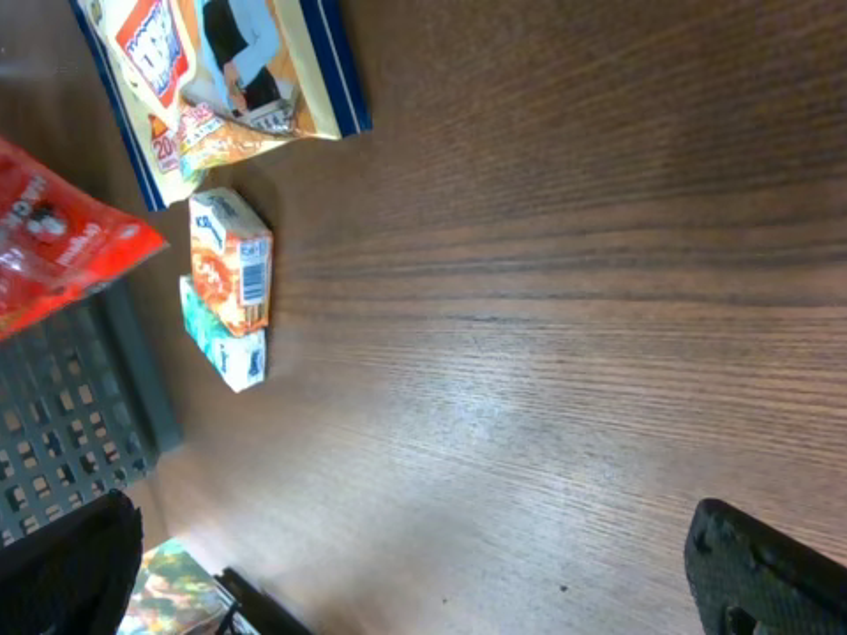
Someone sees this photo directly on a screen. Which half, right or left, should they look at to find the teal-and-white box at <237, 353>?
Left.
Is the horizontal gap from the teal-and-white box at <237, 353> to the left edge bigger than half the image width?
No.
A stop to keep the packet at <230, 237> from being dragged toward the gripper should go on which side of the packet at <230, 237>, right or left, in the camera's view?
Right.
